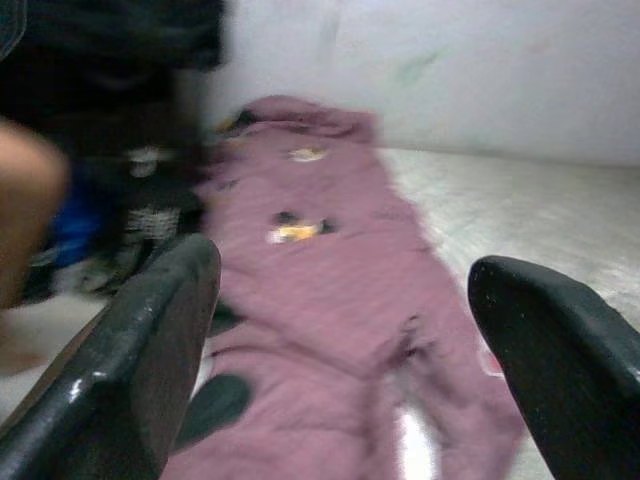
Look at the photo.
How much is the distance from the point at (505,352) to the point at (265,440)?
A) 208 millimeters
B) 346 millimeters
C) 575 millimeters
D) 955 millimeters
B) 346 millimeters
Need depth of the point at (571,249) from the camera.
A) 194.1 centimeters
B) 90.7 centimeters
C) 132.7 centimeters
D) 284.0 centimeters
B) 90.7 centimeters
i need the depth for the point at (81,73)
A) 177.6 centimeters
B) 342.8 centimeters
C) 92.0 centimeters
C) 92.0 centimeters
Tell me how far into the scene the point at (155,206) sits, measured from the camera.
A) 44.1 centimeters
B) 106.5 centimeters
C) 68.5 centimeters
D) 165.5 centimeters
B) 106.5 centimeters
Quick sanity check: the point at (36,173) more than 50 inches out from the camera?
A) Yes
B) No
B) No
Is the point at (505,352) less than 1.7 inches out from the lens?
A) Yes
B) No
B) No
